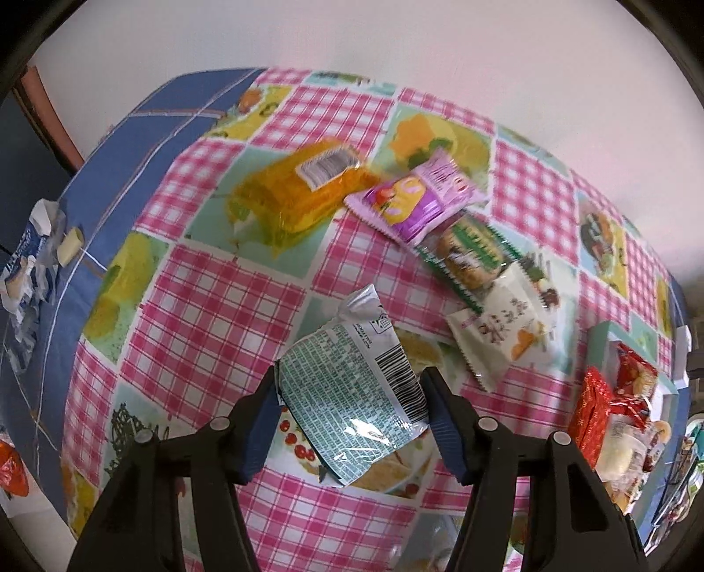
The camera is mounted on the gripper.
Query: How far is pixel (470, 221) away from pixel (144, 402)? [inches]
Result: 11.0
Query: Estimate how far from the lens pixel (342, 464) is. [inches]
Result: 3.4
Query: Find the purple packet and give the pixel.
Result: (418, 203)
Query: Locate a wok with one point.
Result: no wok visible
Query: Give me the direct distance from pixel (493, 441) to the orange packet at pixel (290, 198). [inches]
Result: 6.4
